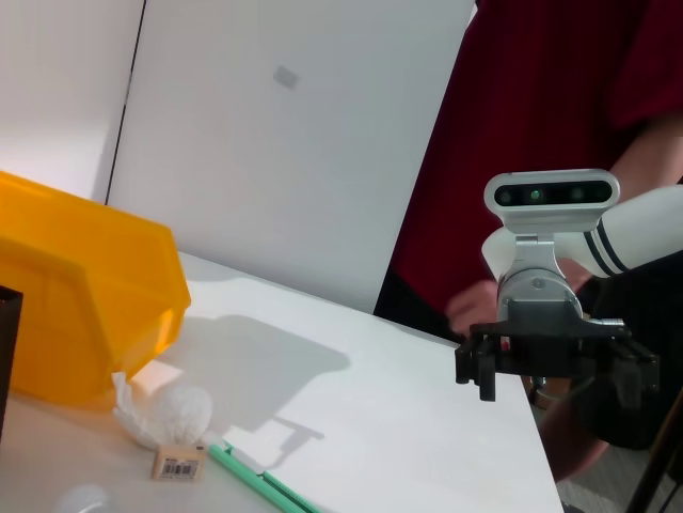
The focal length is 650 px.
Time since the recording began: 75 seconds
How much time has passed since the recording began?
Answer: 75 seconds have passed since the recording began.
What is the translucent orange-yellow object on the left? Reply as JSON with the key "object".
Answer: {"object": "plastic bin"}
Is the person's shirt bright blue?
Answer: No, it's dark red.
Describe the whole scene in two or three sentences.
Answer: A white table holds a translucent orange-yellow bin, a crumpled white item, a small tan block with a barcode and a green stick-like object. On the right, a white robot arm with a black gripper and a camera reaches over the table's edge. A person in a dark red shirt stands behind it, next to a pale wall or panel.
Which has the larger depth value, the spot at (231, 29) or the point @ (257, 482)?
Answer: the spot at (231, 29)
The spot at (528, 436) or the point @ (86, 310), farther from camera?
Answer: the spot at (528, 436)
